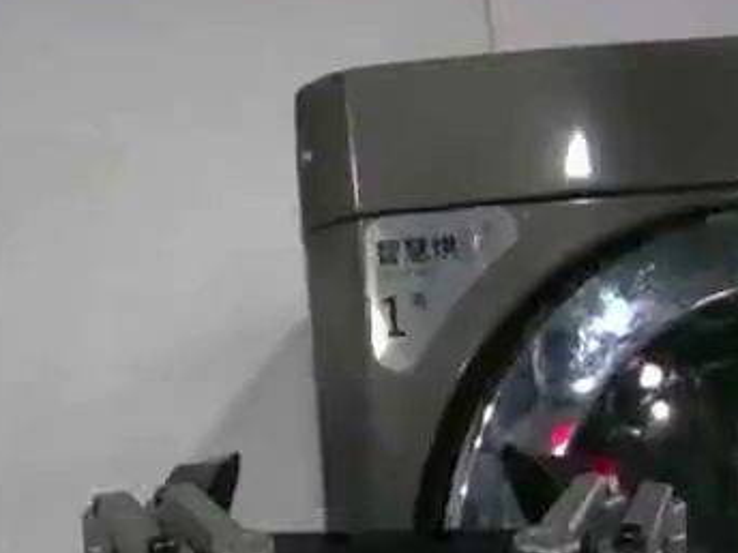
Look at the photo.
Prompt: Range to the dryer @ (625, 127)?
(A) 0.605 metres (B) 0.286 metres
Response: A

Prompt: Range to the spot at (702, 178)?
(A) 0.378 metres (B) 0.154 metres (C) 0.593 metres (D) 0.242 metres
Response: C

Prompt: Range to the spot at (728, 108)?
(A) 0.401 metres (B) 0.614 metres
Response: B

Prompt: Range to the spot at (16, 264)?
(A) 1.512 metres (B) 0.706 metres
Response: A

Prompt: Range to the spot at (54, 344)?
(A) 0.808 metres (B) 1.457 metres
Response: B

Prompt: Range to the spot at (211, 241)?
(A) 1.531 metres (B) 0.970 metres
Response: A

